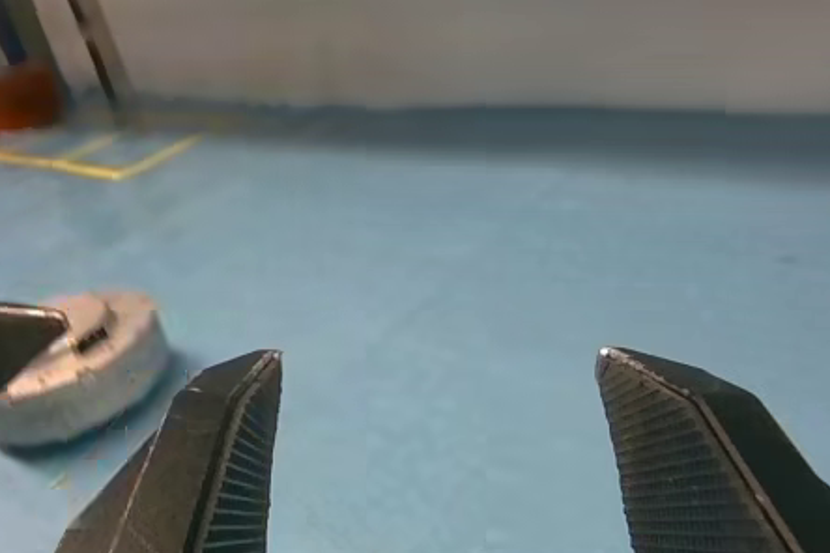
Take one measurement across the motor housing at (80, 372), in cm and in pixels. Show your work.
Physical size ~ 9.3 cm
Edges: (23, 450), (139, 294)
Apparent size = sqrt((139 - 23)**2 + (450 - 294)**2) = 194 px
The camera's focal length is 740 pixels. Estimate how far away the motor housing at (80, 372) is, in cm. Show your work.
Depth = focal length * physical size / apparent size = 740 * 9.3 / 194 = 35.5 cm
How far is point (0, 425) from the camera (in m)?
0.337
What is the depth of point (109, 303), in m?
0.380
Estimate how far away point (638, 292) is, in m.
0.361
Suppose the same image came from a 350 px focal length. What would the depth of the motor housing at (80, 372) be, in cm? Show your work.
Depth = focal length * physical size / apparent size = 350 * 9.3 / 194 = 16.8 cm
